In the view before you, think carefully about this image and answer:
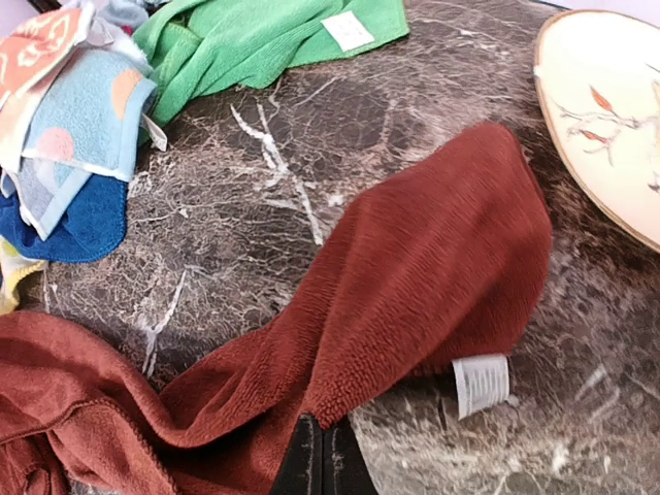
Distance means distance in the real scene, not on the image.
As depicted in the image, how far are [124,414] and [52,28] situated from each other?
0.312 meters

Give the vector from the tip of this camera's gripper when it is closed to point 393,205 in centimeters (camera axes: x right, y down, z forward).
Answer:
(2.7, -6.8, 3.6)

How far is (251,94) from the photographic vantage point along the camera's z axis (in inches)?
9.32

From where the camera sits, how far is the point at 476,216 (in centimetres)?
13.0

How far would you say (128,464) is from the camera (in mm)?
153

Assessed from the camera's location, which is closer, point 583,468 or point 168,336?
point 583,468

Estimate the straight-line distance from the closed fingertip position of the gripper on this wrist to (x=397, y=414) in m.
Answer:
0.075

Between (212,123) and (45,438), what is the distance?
10.86 inches

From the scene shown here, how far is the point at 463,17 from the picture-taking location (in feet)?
0.713

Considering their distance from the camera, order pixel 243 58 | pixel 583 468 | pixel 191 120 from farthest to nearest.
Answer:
pixel 191 120
pixel 243 58
pixel 583 468

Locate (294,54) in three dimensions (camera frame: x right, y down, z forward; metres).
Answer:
(-0.019, -0.141, 0.230)

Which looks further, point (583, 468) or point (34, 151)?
point (34, 151)

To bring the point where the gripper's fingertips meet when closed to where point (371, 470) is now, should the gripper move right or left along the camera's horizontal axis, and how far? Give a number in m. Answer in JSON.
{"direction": "right", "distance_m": 0.025}

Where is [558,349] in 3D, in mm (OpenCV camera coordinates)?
(117, 50, 142)

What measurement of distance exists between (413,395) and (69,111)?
0.306 m

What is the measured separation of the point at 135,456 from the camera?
15.1 centimetres

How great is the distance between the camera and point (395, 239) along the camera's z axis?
121 millimetres

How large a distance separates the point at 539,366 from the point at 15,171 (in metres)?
0.407

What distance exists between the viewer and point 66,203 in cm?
22.6

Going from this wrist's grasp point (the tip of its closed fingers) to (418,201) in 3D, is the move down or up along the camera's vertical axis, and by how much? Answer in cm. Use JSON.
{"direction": "up", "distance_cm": 6.9}

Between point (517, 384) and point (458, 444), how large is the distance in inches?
1.59

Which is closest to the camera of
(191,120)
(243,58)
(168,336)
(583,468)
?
(583,468)

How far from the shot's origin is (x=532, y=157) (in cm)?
17.4

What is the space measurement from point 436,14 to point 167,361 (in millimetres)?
309

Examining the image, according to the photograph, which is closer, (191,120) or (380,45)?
(380,45)

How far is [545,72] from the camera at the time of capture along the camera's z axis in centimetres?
16.0

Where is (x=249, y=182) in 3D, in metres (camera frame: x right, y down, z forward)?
(-0.044, -0.041, 0.213)
